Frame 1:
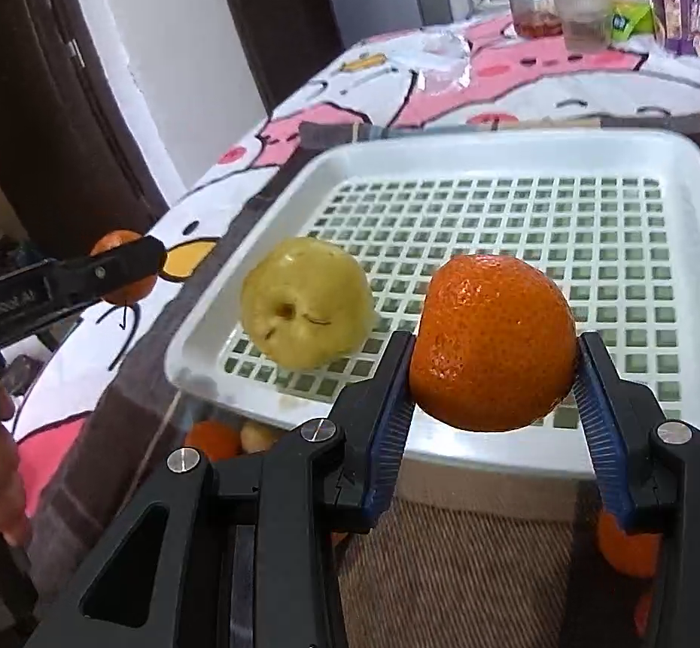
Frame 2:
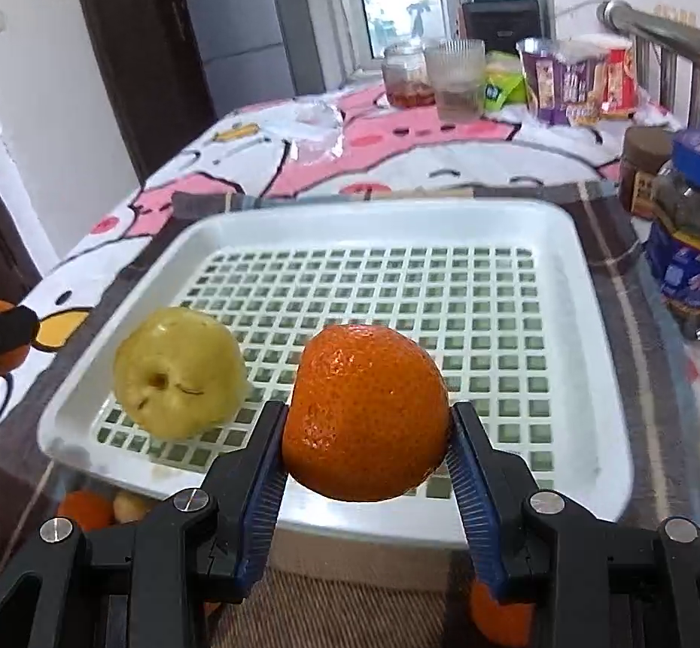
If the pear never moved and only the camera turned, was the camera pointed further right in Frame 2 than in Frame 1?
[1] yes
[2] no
[1]
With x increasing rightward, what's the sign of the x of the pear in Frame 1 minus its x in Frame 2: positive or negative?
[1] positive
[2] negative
[1]
